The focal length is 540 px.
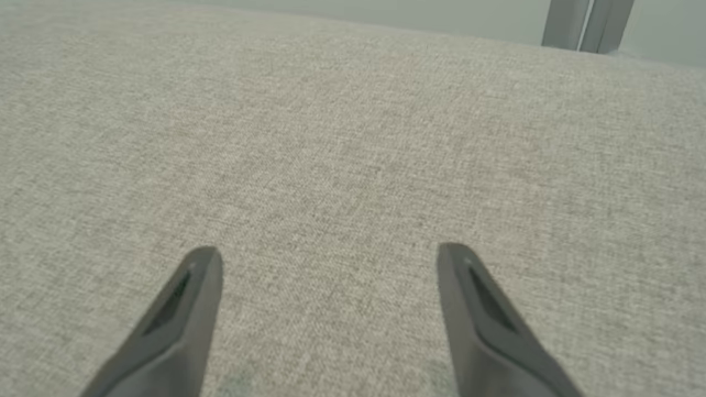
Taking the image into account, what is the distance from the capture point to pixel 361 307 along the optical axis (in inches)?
5.42

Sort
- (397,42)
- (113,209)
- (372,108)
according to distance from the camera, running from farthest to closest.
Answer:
(397,42) → (372,108) → (113,209)

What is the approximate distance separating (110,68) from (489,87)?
0.172m

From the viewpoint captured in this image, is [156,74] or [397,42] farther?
[397,42]

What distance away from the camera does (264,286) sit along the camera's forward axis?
143 mm

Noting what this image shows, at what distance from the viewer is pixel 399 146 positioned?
0.195 meters

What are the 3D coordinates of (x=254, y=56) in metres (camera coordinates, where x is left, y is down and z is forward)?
(0.047, -0.068, 0.261)

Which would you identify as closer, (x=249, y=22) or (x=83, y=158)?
(x=83, y=158)

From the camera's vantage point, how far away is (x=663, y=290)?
14.6 centimetres

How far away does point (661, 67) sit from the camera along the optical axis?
27.7 cm

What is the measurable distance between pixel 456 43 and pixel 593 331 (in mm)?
197

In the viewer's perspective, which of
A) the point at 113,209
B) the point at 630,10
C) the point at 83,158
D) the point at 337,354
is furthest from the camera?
the point at 630,10

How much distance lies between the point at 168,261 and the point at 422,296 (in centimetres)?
7.1

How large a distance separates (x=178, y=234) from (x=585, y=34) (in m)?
0.526

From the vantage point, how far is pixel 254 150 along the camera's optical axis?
19.3cm

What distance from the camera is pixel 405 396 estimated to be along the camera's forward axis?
119 millimetres

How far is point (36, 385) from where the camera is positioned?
120 millimetres

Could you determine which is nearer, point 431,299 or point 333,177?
point 431,299

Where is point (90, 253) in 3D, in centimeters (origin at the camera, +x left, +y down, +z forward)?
(7.7, 1.6, 15.3)

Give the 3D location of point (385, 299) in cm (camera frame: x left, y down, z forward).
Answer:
(-0.8, 2.6, 14.0)

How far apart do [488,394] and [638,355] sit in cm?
6.6

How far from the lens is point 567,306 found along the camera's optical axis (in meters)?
0.141

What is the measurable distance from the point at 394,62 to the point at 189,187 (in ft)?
0.424
